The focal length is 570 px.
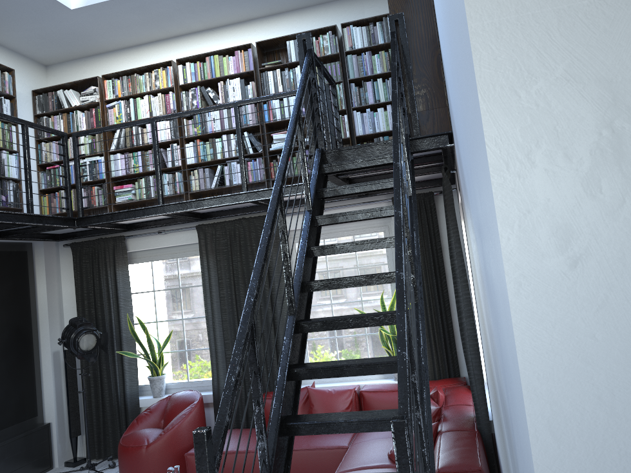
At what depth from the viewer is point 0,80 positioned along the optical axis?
5624 millimetres

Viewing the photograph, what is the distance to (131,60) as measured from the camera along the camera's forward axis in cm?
644

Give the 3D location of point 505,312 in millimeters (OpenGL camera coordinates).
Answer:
(381, -153, -1152)

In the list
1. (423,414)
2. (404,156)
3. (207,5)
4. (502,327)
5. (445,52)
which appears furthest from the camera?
(207,5)

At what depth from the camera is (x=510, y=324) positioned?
106 centimetres

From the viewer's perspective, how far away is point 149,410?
582 centimetres

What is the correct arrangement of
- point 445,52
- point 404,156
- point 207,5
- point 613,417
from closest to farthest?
point 613,417 → point 445,52 → point 404,156 → point 207,5

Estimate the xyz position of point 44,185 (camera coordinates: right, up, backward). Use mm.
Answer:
(-3025, 572, -6356)

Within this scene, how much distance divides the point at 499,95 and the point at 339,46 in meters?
4.83

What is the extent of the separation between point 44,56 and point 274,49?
2682 millimetres

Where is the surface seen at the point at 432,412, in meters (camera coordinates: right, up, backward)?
(0.85, -1.28, -4.22)

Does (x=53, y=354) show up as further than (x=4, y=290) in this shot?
Yes

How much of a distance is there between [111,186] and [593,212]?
5818 mm

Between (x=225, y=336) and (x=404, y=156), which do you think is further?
(x=225, y=336)

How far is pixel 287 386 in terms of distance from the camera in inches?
95.5

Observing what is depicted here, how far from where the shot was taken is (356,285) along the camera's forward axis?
278 cm

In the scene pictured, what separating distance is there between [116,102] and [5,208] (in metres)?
1.59

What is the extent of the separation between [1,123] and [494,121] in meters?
5.73

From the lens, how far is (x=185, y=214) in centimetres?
578

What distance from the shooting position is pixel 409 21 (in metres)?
3.68

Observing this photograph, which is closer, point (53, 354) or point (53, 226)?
point (53, 226)

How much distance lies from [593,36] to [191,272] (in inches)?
225

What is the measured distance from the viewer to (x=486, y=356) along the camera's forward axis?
3185 millimetres
